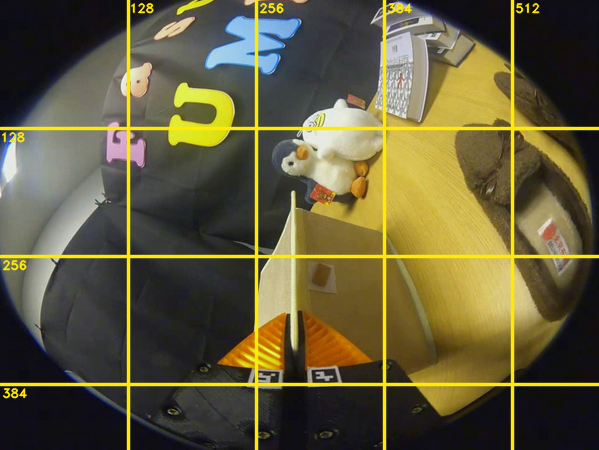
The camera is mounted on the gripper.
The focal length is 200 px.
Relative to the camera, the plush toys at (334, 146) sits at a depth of 404 mm.
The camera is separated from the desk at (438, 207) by 240 mm.
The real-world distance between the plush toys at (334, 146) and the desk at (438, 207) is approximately 259 mm.
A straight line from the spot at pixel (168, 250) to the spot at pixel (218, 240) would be 276 mm long.
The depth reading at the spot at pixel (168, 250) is 868 mm.
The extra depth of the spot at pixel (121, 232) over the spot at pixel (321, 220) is 522 mm.
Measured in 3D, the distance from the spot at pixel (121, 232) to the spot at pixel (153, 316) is 564 mm.
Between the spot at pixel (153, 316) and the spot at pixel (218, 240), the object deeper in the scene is the spot at pixel (218, 240).
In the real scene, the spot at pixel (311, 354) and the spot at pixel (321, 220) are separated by 215 mm, point to point.
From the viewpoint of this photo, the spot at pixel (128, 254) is 755 mm away.
